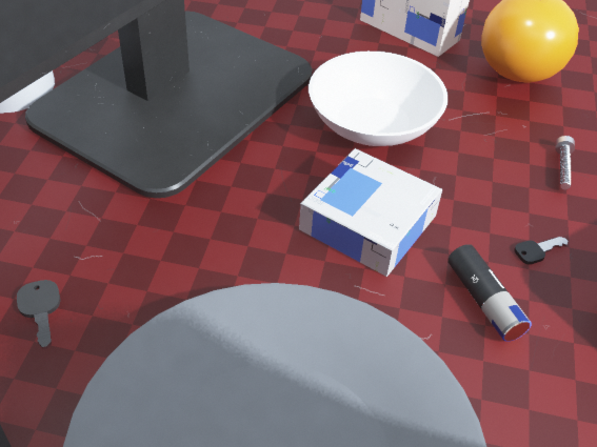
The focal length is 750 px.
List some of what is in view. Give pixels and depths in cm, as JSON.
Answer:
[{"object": "box", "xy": [370, 210], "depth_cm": 53.5}, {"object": "key", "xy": [39, 306], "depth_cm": 49.7}, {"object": "bowl", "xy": [377, 97], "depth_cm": 66.6}, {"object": "bolt", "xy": [564, 151], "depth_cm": 61.6}]

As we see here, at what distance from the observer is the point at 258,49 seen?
0.700 m

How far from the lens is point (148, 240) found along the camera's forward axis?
1.792 feet

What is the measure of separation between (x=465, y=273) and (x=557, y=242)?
8.8 centimetres

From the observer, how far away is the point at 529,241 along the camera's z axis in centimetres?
55.8

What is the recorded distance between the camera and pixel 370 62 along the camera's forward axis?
2.179ft

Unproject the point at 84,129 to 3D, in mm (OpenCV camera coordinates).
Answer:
(-177, -78, 612)

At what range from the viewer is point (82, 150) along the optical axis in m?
0.594

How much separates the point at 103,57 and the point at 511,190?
379mm

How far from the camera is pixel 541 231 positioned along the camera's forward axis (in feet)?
1.868

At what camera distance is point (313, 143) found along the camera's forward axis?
627mm

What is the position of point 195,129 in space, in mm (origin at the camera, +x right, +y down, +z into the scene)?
(-86, -78, 618)

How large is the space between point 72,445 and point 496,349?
27.1 centimetres

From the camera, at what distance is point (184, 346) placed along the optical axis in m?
0.470
